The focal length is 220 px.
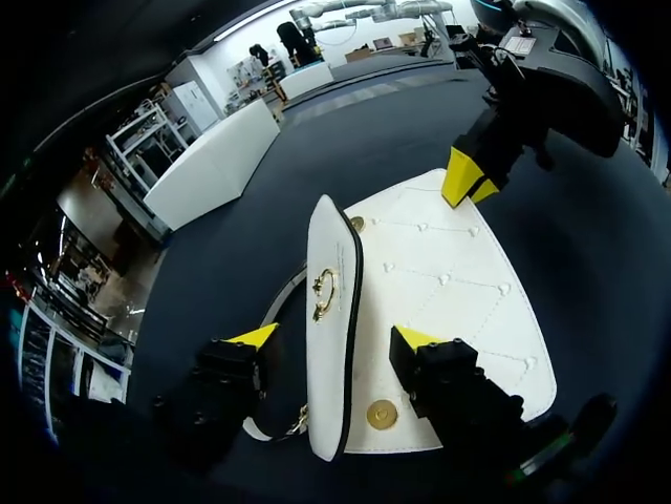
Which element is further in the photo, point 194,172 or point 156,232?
point 156,232

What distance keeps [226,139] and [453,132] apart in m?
0.473

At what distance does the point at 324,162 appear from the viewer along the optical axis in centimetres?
40.4

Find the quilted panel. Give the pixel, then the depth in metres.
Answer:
[452, 285], 0.127 metres

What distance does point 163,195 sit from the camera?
0.444m

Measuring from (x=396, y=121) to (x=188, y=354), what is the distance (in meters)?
0.583

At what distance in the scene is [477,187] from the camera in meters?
0.143

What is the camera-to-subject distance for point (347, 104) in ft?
2.067

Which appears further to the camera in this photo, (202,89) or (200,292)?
(202,89)

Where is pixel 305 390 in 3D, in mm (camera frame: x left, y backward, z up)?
(26, -169, -124)

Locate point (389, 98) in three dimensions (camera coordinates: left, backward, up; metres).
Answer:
(-0.163, -0.539, 0.456)

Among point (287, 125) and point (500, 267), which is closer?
point (500, 267)

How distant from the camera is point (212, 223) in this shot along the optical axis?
0.447 m

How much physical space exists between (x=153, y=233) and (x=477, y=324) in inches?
150.12

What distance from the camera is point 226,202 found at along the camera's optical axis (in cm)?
47.2

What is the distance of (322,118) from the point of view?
0.617 meters

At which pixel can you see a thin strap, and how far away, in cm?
(274,303), 23.7 cm

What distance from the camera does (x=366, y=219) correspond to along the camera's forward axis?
7.66 inches

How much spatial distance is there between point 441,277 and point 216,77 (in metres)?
6.140
